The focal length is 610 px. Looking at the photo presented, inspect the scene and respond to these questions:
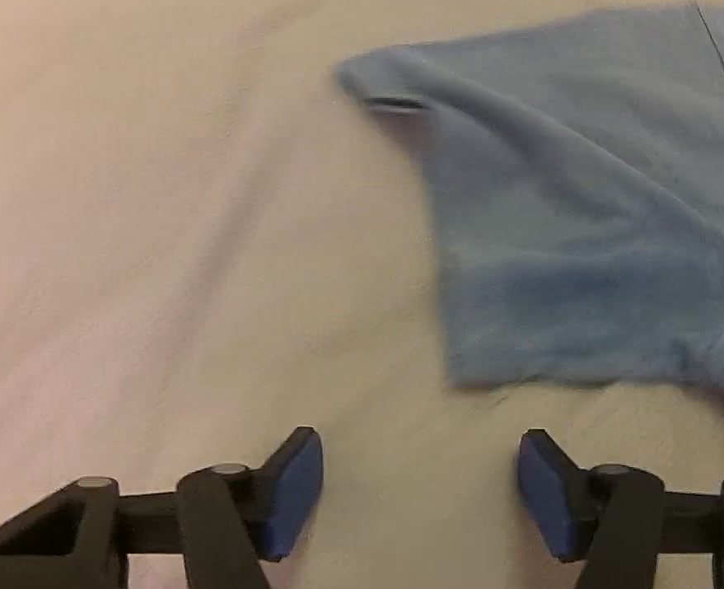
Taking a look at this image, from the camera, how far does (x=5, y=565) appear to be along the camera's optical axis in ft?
0.224

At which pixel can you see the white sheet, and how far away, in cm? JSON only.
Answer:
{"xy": [65, 179], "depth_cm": 22.5}

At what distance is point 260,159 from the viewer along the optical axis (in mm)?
221

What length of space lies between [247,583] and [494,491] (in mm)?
101

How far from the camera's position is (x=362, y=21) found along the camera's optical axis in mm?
254

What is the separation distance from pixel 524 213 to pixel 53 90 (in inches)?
8.50

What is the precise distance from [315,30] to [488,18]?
0.251 ft

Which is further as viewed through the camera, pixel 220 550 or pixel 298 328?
pixel 298 328

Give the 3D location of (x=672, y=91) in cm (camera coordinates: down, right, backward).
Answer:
(-8.6, 12.7, -22.3)

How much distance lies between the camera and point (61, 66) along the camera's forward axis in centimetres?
25.6

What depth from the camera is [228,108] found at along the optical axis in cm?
23.4

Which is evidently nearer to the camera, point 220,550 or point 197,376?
point 220,550

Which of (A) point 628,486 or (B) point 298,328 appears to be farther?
(B) point 298,328

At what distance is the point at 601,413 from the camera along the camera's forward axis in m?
0.165

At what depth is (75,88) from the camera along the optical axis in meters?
0.249

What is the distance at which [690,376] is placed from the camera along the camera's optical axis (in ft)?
0.542

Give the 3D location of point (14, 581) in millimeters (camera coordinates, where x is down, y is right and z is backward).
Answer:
(37, -47, -65)

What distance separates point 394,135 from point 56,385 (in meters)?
0.149
